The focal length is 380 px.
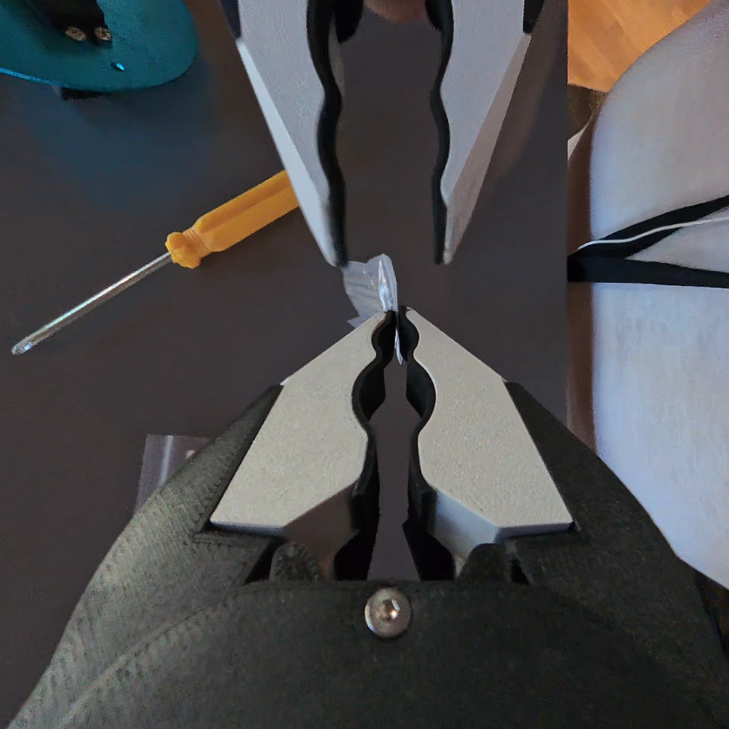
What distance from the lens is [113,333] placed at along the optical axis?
18.6 centimetres

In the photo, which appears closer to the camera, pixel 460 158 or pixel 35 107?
pixel 460 158

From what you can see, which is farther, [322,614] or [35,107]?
[35,107]

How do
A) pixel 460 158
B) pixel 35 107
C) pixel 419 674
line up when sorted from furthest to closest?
pixel 35 107 > pixel 460 158 > pixel 419 674

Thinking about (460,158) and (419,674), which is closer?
(419,674)

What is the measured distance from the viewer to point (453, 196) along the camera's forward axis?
11.0cm

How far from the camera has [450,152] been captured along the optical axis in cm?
10.4

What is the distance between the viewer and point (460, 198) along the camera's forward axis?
11.1cm

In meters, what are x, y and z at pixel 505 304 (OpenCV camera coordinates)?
(0.082, -0.035, 0.208)

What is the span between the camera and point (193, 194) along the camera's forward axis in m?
0.190

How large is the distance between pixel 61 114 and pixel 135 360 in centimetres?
11.8

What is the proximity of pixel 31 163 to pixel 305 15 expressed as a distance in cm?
16.0

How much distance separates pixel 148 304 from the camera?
0.187 metres

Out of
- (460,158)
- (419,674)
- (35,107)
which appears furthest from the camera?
(35,107)

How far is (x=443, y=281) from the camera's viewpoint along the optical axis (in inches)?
8.03

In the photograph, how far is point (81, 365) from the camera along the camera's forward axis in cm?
18.4

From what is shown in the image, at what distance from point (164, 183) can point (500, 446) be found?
196 mm

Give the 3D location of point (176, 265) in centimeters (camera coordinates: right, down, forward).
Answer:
(-8.8, -4.8, 18.9)

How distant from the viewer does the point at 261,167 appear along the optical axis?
19.4 centimetres

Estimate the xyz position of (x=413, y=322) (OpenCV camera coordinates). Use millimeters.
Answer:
(17, -14, 119)

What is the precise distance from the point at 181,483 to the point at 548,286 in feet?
0.680

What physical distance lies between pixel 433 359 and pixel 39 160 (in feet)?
0.672

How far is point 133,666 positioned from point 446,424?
0.200 ft
